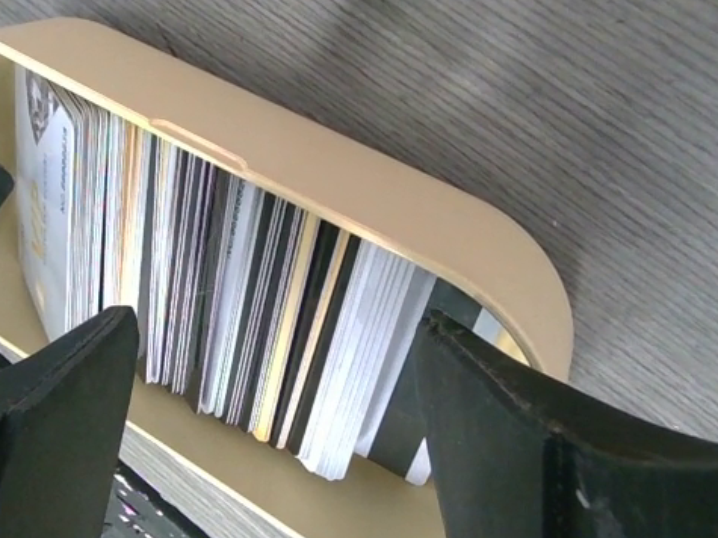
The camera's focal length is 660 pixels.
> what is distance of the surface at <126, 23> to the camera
17.9 centimeters
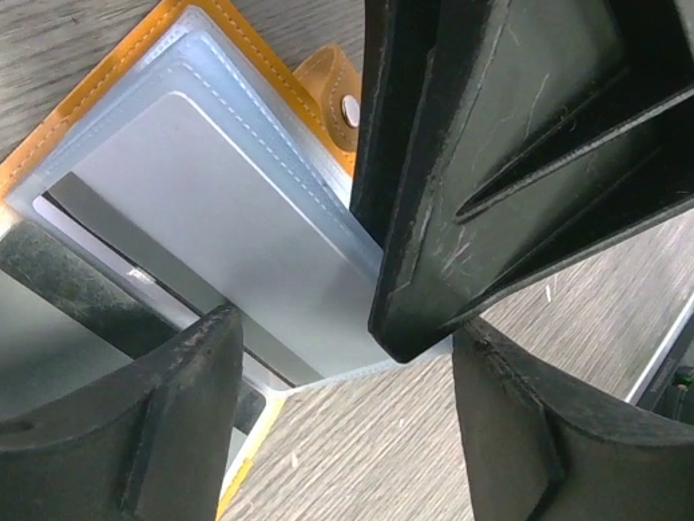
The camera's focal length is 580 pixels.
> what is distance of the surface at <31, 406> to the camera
13.6 centimeters
